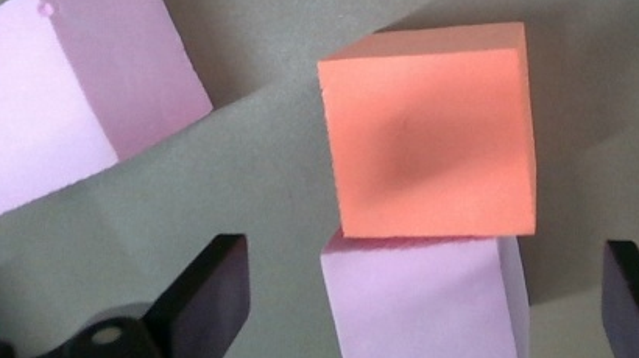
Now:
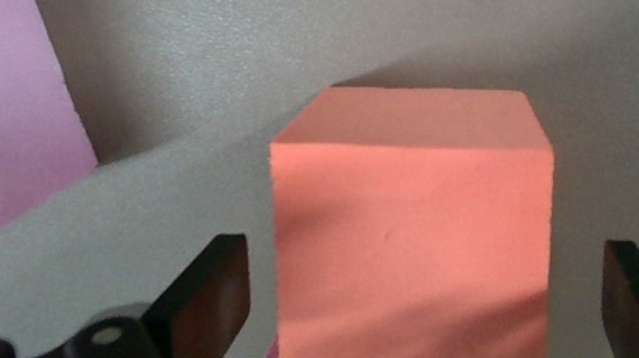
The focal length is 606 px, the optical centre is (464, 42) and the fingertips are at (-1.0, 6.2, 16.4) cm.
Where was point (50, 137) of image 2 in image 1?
[178, 88]
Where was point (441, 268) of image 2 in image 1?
[446, 141]
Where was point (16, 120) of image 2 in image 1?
[154, 75]
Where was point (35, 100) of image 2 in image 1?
[164, 63]
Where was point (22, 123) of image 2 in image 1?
[158, 77]
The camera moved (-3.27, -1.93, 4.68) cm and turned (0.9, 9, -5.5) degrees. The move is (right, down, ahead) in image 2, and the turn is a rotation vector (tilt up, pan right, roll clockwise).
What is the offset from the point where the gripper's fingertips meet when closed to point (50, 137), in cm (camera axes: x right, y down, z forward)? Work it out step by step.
In image 1: (178, 88)
Lens distortion: small
Corrected for the turn = (178, 88) rotated by (-0.9, -9, 5.5) degrees = (47, 67)
Parallax in y = 67 − 137 = -70 px
Pixels from centre = 67 − 42 = 25 px
Depth = (focal length × move down − pixels from centre × move ahead) / parallax = (606 × (-1.93) − 25 × 4.68) / (-70) = (-1169.58 − 117) / (-70) = -1286.58 / (-70) = 18.4 cm
Right of the camera = (x − centre x) × depth / focal length = (50 − 464) × 18.4 / 606 = -12.6 cm
Down from the camera = (y − centre y) × depth / focal length = (137 − 42) × 18.4 / 606 = 2.9 cm
Offset = (right, down, depth) − fingertips = (-12.6, 2.9, 18.4) − (-1.0, 6.2, 16.4) = (-11.6, -3.3, 2.0) cm
Is that point where the fingertips would close? no
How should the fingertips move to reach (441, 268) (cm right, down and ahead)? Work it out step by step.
In image 1: (446, 141)
Lens distortion: small
Corrected for the turn = (446, 141) rotated by (-0.9, -9, 5.5) degrees = (339, 146)
Parallax in y = 146 − 268 = -122 px
Pixels from centre = 146 − 42 = 104 px
Depth = (focal length × move down − pixels from centre × move ahead) / parallax = (606 × (-1.93) − 104 × 4.68) / (-122) = (-1169.58 − 486.72) / (-122) = -1656.3 / (-122) = 13.6 cm
Right of the camera = (x − centre x) × depth / focal length = (441 − 464) × 13.6 / 606 = -0.5 cm
Down from the camera = (y − centre y) × depth / focal length = (268 − 42) × 13.6 / 606 = 5.1 cm
Offset = (right, down, depth) − fingertips = (-0.5, 5.1, 13.6) − (-1.0, 6.2, 16.4) = (0.5, -1.1, -2.8) cm
Is that point where the fingertips would close? maybe
